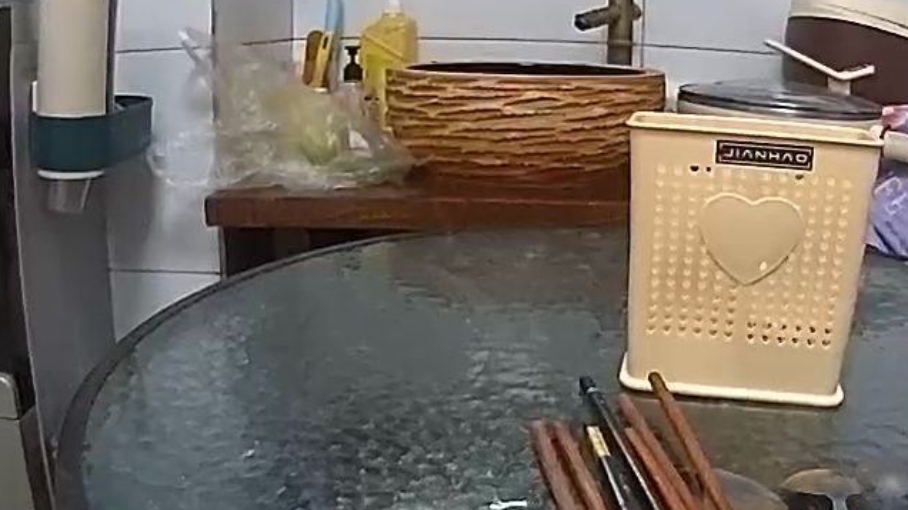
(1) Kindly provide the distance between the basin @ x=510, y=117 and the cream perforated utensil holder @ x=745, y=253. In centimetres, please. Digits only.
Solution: 61.2
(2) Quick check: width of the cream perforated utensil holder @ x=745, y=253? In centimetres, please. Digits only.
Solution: 13.0
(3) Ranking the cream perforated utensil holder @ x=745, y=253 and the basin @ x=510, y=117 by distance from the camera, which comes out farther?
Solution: basin
